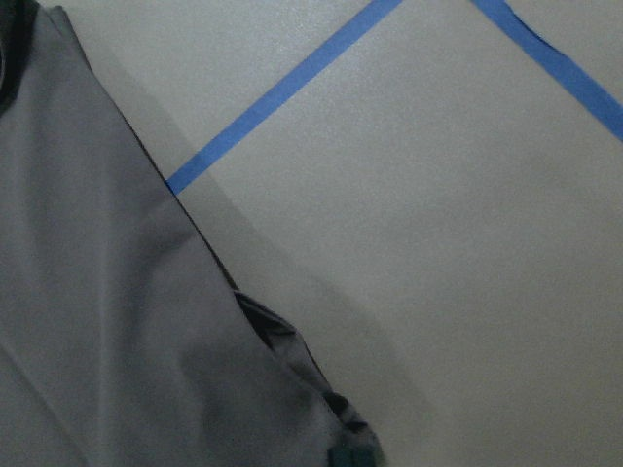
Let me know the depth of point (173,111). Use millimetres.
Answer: 223mm
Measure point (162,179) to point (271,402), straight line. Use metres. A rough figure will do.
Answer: 0.11m
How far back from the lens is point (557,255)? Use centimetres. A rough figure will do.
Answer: 17cm
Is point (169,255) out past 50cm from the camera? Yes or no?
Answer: no
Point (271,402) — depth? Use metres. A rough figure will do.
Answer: 0.18m
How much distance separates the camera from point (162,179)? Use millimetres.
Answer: 210mm
